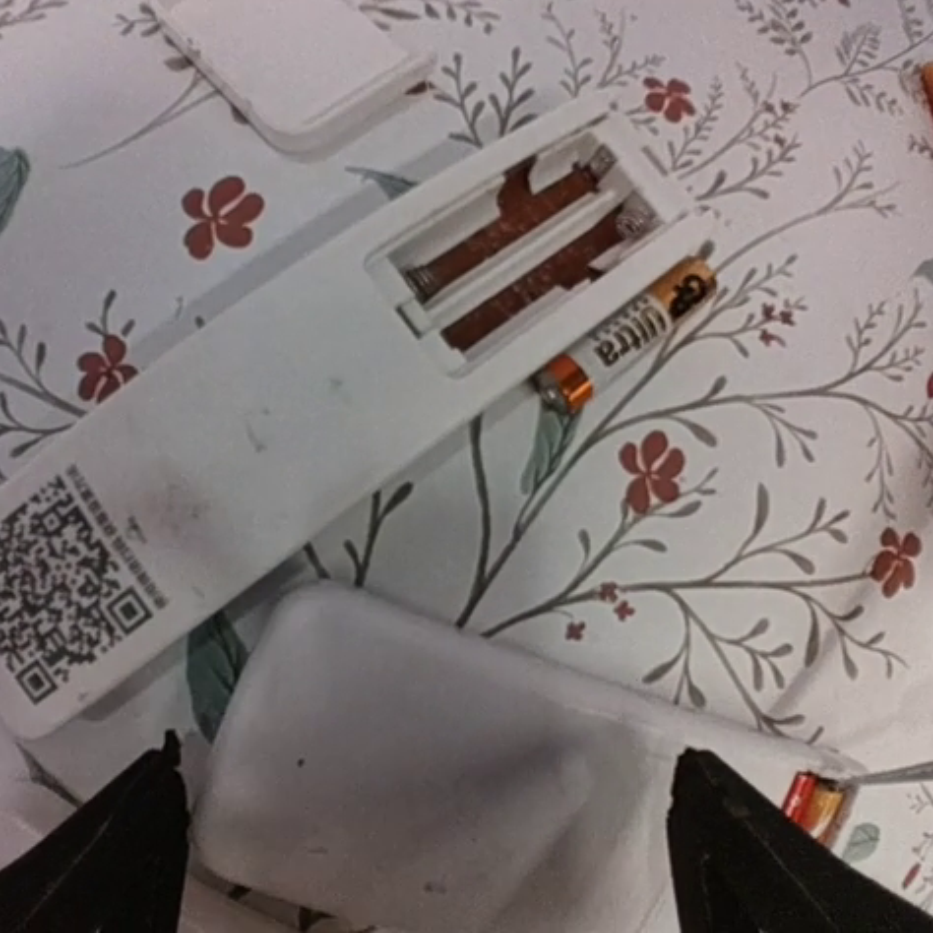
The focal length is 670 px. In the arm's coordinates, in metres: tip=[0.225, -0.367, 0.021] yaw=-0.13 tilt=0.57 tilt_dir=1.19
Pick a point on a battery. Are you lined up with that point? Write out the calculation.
Battery: pixel (565, 382)
Where the gripper would land: (427, 787)
Error right in the image ~ 0.026 m
Error up in the image ~ 0.065 m
Image right, in the arm's axes = (cos(yaw), sin(yaw)) = (cos(-0.13), sin(-0.13)) = (0.992, -0.130)
Image up, in the arm's axes = (-sin(yaw), cos(yaw)) = (0.130, 0.992)
Move = error right * image right + error up * image up = 0.026 * (0.992, -0.130) + 0.065 * (0.130, 0.992) = (0.034, 0.061) m
Goal = tip + move = (0.225, -0.367) + (0.034, 0.061) = (0.259, -0.306) m
Length of the move = sqrt(0.034**2 + 0.061**2) = 0.070 m
Lined up (within 0.02 m)? 0.070 >= 0.02, so no
